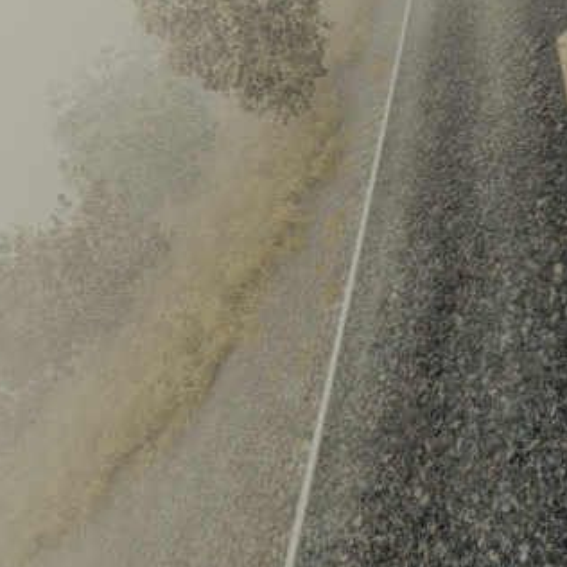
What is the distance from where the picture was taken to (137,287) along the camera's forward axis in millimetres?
20496

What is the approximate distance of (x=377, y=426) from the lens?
228 inches

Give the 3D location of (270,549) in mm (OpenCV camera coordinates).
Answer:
(-118, 2710, 6673)

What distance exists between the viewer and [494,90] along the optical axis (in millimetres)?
7095

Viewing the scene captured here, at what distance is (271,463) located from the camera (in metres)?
7.55

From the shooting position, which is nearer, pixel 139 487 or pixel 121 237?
pixel 139 487

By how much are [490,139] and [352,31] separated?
469 inches

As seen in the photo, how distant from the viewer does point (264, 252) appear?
11.5 m

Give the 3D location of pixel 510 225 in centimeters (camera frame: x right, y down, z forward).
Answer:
(222, -59, 549)

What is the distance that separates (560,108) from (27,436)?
19589 millimetres

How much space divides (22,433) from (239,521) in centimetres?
1761

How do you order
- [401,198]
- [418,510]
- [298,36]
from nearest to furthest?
1. [418,510]
2. [401,198]
3. [298,36]

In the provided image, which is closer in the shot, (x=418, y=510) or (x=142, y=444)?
(x=418, y=510)

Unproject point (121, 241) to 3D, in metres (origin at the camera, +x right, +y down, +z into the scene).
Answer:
(-5.21, -1.50, 18.91)

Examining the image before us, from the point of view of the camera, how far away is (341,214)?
9774mm

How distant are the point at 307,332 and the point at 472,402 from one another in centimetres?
395

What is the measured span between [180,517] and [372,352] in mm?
4206

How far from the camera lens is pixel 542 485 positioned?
13.0 feet

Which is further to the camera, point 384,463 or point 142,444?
point 142,444

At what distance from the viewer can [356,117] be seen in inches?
477

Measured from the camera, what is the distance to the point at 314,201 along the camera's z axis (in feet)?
37.3

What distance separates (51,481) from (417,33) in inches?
501

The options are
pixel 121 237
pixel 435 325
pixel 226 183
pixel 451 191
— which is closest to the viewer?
pixel 435 325
